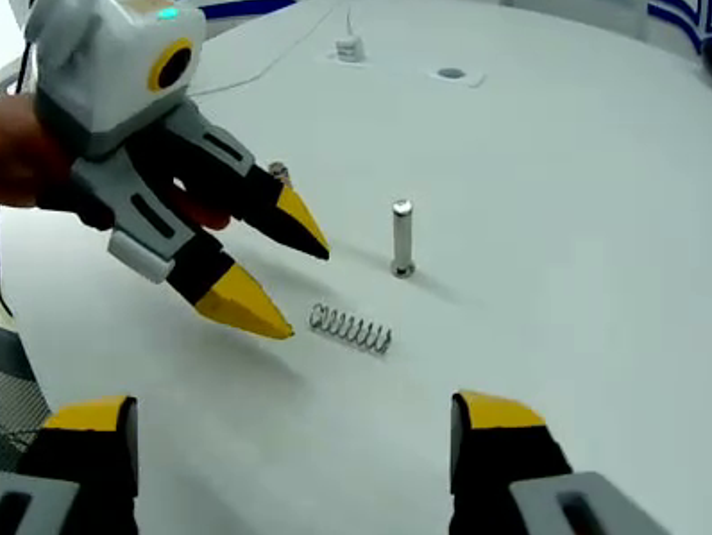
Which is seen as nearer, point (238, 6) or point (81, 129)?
point (81, 129)

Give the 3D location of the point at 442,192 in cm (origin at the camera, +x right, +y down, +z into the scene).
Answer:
(7.5, -6.2, 31.0)

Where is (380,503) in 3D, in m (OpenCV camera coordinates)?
(0.017, 0.120, 0.165)

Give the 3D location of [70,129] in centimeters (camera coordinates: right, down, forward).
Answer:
(-11.9, -5.6, 11.7)

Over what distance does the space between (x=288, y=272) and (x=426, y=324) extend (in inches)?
4.13

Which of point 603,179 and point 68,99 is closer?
point 68,99

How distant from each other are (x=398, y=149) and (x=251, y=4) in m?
3.112

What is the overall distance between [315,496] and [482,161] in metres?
0.304

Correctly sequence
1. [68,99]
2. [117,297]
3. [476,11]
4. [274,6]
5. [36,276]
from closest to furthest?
1. [68,99]
2. [117,297]
3. [36,276]
4. [476,11]
5. [274,6]

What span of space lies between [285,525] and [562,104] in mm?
509

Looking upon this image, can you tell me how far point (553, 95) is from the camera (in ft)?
1.365

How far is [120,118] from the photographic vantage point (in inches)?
4.89

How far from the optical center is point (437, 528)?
152mm

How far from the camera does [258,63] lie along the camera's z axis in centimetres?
59.0

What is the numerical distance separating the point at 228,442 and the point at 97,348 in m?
0.134

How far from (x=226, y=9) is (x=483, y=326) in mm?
3604

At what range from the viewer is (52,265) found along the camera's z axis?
0.966 ft

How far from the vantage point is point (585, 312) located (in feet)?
0.726

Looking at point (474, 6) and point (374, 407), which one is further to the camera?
point (474, 6)

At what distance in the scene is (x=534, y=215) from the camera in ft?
0.925

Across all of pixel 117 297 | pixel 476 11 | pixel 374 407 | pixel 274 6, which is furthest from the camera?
pixel 274 6

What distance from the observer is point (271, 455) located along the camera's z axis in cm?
18.4

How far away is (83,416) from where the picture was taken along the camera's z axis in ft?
0.246
